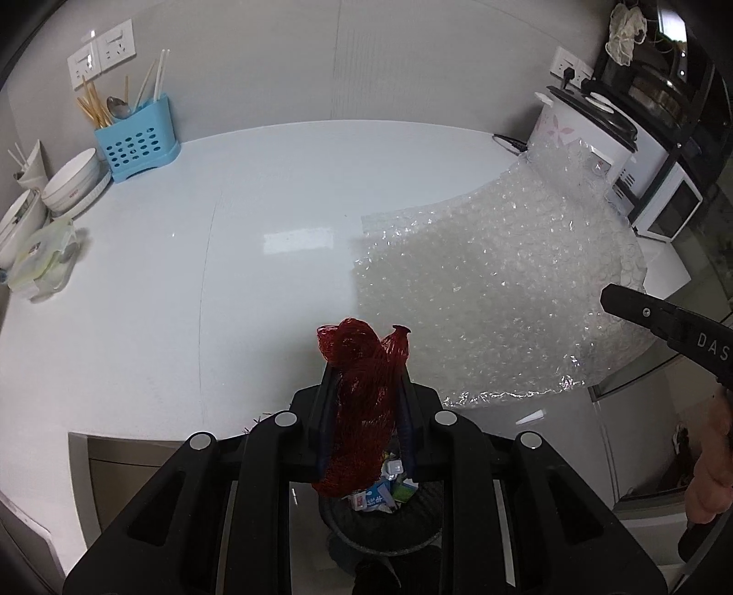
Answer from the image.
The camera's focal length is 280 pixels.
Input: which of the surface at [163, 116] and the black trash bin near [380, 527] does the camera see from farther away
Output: the black trash bin near [380, 527]
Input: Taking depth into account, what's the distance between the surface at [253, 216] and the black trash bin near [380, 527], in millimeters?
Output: 685 mm
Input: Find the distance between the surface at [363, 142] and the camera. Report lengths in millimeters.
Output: 455 mm
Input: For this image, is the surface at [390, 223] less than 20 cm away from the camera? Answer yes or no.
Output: no
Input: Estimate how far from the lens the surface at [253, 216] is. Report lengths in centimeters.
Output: 33.1 cm
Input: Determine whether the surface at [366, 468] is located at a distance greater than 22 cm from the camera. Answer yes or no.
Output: no
